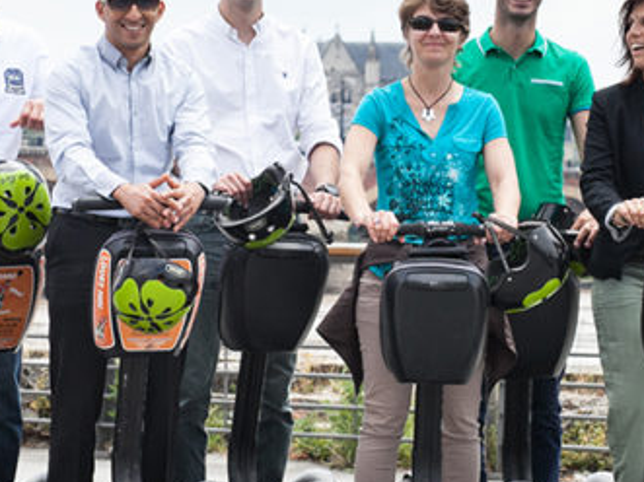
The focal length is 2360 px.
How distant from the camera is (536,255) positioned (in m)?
6.33

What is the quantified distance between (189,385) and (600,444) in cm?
494

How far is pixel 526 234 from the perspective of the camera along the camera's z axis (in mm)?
6287

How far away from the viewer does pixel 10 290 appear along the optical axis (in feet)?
20.6

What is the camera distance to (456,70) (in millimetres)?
7392

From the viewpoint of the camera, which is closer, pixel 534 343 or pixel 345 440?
pixel 534 343

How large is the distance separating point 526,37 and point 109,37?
1.51 meters

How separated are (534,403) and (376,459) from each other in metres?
0.99

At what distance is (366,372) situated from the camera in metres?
6.46

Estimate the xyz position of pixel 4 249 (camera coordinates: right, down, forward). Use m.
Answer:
(-0.83, 0.02, 6.14)

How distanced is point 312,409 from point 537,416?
4556mm

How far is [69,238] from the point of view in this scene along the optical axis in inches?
249

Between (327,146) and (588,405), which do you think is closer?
(327,146)

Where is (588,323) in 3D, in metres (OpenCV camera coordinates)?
(2.35, 0.73, 20.94)

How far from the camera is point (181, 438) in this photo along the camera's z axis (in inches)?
268

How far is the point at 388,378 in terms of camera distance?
6417mm

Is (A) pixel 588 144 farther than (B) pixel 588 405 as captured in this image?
No

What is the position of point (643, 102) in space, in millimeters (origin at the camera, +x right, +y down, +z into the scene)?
(893, -387, 6580)

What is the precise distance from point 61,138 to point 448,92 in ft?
3.59

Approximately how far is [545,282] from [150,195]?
111cm

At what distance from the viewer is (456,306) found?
606 cm
